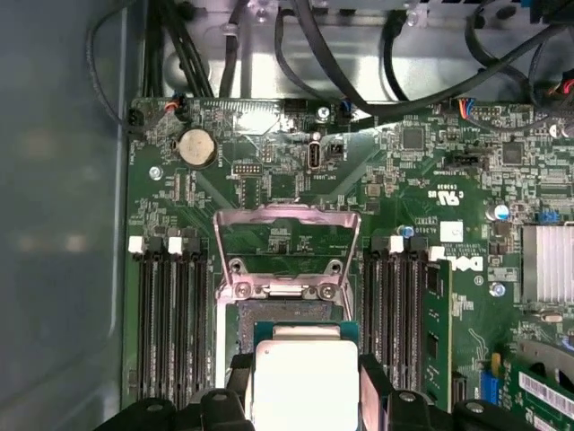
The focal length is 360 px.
Input: To touch the CPU and then the round coin battery located at x=197, y=146, should the gripper travel to the right or left?
Output: left
Input: If a robot misplaced the round coin battery located at x=197, y=146 onto the CPU's location, which direction in the image fixes it, left or right?
Output: left
Input: Suppose a haze effect is added that grows stronger toward the bottom of the picture; which of the CPU or the round coin battery located at x=197, y=146 looks hazier?
Output: the CPU
Input: Suppose the image is rotated 180 degrees. Which of the CPU or the round coin battery located at x=197, y=146 would end up nearer the top edge?
Output: the CPU
